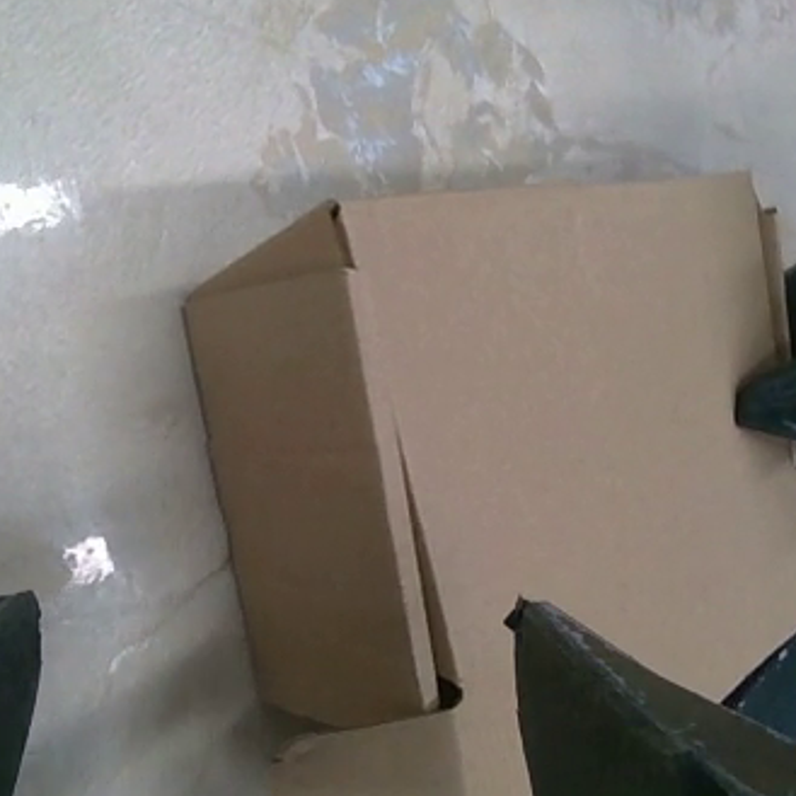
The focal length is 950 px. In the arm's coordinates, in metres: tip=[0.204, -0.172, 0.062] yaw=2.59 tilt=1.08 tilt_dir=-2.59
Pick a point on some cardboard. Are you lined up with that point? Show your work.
Cardboard: at (468, 393)
Going straight down, the gripper lands at: (107, 597)
Offset right in the picture ≈ 0.048 m
Offset up in the picture ≈ 0.040 m
Picture right, in the arm's axes = (cos(yaw), sin(yaw)) = (cos(2.59), sin(2.59)) = (-0.852, 0.524)
Picture up, in the arm's axes = (-sin(yaw), cos(yaw)) = (-0.524, -0.852)
Move = offset right · picture right + offset up · picture up = 0.048 · (-0.852, 0.524) + 0.040 · (-0.524, -0.852) = (-0.062, -0.009) m
Target = tip + move = (0.204, -0.172) + (-0.062, -0.009) = (0.142, -0.181) m
Length of the move = √((-0.062)² + (-0.009)²) = 0.063 m
Lined up (within 0.02 m)? 0.063 ≥ 0.02, so no
